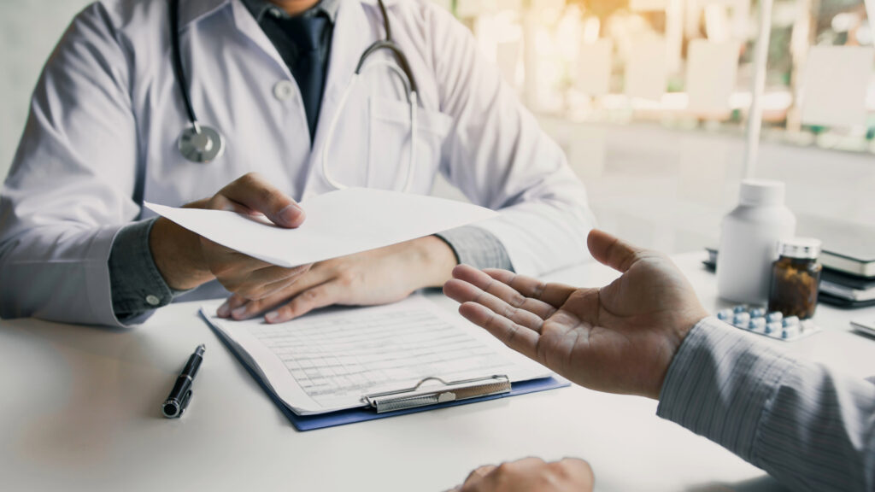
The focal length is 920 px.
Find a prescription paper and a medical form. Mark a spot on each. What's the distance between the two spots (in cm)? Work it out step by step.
Prescription paper: pixel (331, 225), depth ≈ 70.8 cm
Medical form: pixel (367, 354), depth ≈ 75.4 cm
Difference across the image ≈ 10.8 cm
Depth difference = 75.4 − 70.8 = 4.6 cm
Straight-line distance = √(difference across the image² + depth difference²) = √(10.8² + 4.6²) = 11.7 cm
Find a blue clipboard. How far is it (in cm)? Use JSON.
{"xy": [372, 413], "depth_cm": 65.8}
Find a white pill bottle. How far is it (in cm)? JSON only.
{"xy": [753, 242], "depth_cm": 90.0}
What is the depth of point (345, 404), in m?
0.658
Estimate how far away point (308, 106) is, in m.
1.072
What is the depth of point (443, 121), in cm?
115.5
